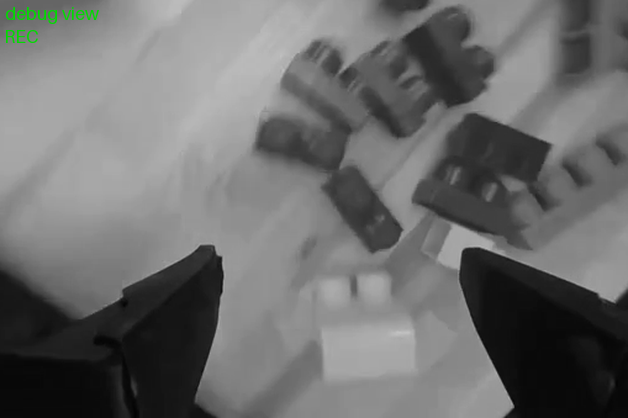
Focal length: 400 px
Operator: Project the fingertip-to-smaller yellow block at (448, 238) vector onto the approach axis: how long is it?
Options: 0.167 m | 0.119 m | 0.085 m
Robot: 0.167 m
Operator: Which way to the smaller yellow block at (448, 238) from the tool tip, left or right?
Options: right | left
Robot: right
